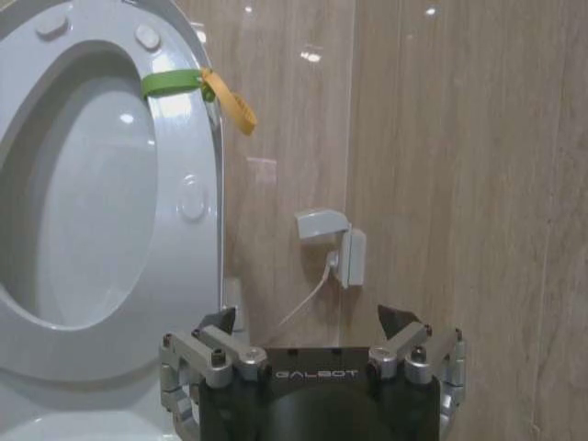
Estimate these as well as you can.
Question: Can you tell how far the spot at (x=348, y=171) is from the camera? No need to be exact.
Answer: approximately 79 centimeters

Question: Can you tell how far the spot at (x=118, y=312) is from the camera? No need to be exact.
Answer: approximately 35 centimeters

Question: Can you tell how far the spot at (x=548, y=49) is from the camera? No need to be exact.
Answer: approximately 30 centimeters

